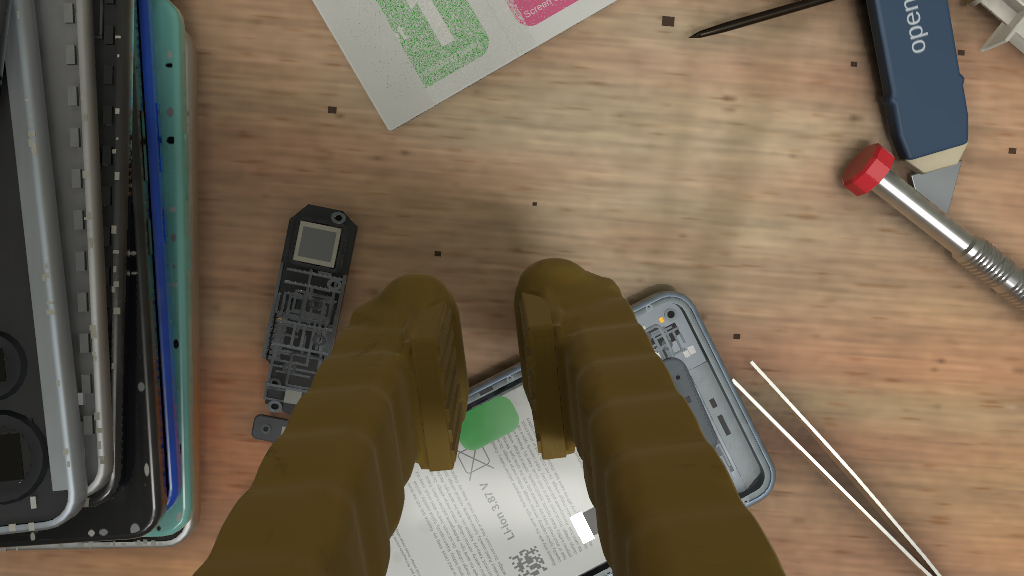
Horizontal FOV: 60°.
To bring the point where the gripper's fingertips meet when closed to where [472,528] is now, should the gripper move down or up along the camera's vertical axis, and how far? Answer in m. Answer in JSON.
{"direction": "down", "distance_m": 0.060}

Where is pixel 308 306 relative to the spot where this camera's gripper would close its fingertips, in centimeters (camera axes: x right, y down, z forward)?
(-5.9, -1.0, 5.0)

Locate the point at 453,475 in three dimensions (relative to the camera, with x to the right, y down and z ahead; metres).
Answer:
(-0.018, 0.059, 0.281)

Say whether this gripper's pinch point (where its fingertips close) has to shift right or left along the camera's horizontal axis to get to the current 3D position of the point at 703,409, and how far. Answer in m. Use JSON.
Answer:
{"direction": "right", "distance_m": 0.067}

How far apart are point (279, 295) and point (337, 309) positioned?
0.062ft

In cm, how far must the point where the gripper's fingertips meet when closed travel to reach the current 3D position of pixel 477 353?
5.7

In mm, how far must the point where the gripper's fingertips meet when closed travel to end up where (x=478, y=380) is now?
59

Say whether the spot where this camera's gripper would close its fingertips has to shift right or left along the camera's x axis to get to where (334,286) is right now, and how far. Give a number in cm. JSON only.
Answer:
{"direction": "left", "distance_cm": 5.1}

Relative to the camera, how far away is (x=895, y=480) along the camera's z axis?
11.71 inches

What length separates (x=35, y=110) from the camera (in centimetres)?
23.0

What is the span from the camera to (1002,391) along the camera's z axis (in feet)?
0.98

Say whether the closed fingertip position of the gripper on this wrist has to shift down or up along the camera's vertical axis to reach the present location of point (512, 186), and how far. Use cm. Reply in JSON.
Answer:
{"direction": "up", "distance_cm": 4.8}

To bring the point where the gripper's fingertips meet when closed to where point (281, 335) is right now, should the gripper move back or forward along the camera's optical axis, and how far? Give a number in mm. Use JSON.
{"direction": "forward", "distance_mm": 50}

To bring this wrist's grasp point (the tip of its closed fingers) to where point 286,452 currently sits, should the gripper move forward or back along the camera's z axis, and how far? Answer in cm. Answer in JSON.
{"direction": "back", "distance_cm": 8.2}

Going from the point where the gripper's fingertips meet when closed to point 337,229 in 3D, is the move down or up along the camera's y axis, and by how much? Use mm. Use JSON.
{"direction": "up", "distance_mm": 34}

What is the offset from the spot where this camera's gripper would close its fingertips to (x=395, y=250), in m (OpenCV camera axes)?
(-0.032, -0.028, 0.054)

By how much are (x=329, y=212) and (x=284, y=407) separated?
6.4 cm

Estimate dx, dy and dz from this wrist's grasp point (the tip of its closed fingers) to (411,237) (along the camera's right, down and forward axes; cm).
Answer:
(-2.7, -3.2, 5.5)

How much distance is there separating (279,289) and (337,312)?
2.0cm

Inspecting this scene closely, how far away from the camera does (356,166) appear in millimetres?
286
